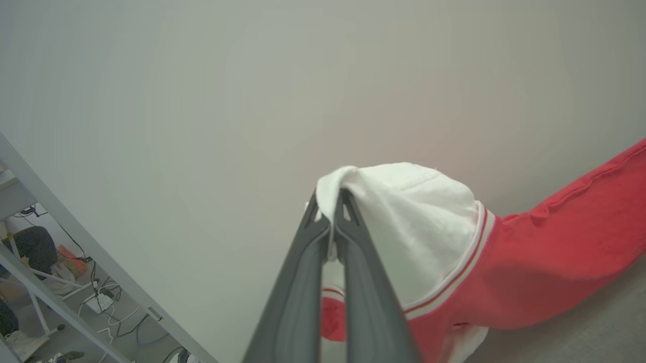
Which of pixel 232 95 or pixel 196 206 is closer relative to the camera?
pixel 232 95

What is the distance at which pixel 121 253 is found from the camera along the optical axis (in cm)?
29.8

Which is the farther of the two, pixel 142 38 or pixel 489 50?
pixel 489 50

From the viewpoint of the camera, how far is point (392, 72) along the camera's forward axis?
0.336 m

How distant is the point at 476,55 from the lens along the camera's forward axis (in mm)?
344

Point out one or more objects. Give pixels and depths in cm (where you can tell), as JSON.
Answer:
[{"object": "pale wall", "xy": [252, 101], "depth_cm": 31.3}, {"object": "white frame bar", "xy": [116, 271], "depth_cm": 29.7}, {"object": "red jersey T-shirt", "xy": [555, 252]}]

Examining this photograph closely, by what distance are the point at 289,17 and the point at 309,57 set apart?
0.165ft

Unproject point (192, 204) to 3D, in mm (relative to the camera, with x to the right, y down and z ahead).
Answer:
(-184, 46, 344)

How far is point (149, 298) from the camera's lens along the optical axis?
1.051 feet

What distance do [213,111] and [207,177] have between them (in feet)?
0.294

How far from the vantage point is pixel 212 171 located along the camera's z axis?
0.333m

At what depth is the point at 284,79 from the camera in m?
0.312

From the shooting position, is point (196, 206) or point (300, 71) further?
point (196, 206)

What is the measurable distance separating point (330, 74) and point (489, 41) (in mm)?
233

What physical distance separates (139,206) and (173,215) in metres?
0.045

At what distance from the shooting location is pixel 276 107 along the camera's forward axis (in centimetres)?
32.3

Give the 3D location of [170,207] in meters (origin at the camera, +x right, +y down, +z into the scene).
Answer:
(-0.214, 0.050, 0.340)

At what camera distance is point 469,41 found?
0.336 metres
